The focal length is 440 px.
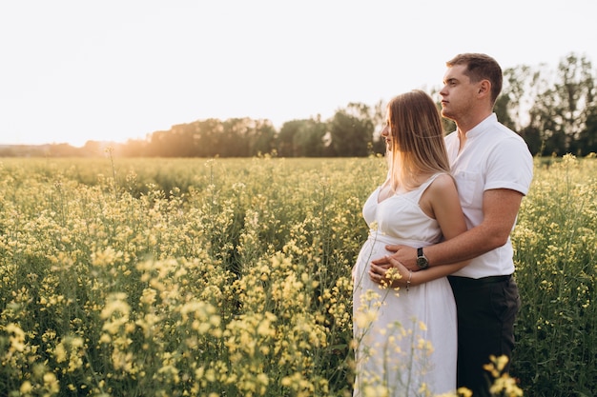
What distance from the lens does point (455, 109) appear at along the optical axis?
2.72 metres

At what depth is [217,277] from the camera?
2.78m

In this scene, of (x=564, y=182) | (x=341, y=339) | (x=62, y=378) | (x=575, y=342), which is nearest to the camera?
(x=62, y=378)

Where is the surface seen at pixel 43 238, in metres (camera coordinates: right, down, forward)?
(-2.06, 0.32, 3.55)

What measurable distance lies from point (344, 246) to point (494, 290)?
7.09ft

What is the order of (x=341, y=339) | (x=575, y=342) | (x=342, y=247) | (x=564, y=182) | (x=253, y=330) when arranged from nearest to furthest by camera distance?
(x=253, y=330) → (x=575, y=342) → (x=341, y=339) → (x=342, y=247) → (x=564, y=182)

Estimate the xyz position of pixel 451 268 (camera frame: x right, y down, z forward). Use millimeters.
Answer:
(882, 407, 2535)

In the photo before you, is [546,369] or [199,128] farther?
[199,128]

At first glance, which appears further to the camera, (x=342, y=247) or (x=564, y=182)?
(x=564, y=182)

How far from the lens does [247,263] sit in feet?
10.0

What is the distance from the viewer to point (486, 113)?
2701 mm

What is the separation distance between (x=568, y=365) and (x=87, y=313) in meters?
3.45

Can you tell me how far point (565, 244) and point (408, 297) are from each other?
219cm

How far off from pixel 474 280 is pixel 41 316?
2802mm

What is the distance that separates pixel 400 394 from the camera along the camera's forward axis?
2.32 meters

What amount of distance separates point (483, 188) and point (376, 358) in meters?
1.15

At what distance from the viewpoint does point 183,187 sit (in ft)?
47.7

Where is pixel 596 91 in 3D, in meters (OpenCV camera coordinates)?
(26.95, -9.66, 39.78)

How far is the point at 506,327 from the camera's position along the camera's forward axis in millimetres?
2625

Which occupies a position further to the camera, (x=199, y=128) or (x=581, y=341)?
(x=199, y=128)

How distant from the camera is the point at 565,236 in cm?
426

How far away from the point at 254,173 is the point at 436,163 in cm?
690

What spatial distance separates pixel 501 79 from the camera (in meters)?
2.70
